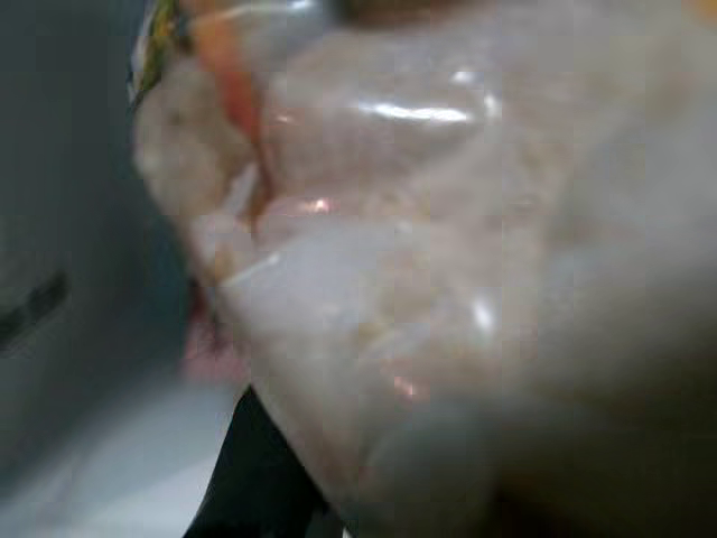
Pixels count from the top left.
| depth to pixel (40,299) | 23.0cm |
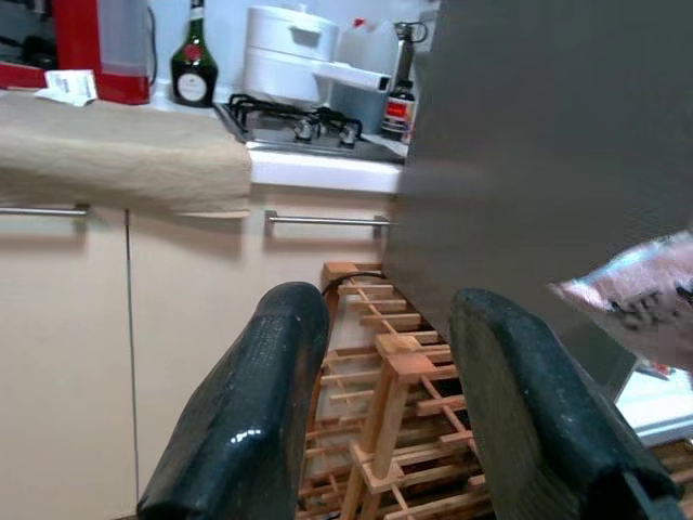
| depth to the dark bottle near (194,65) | 90.2cm |
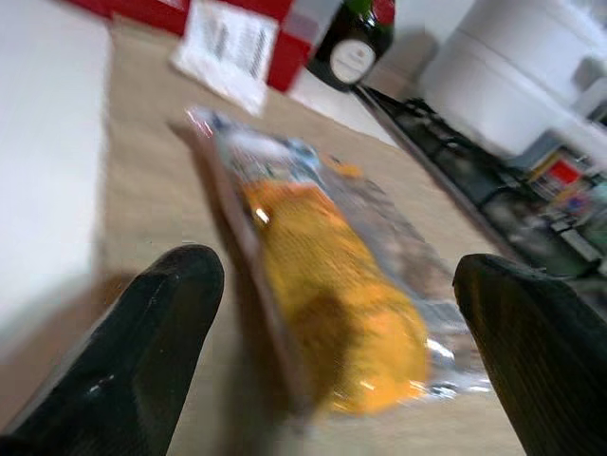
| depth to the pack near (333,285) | 12.7cm |
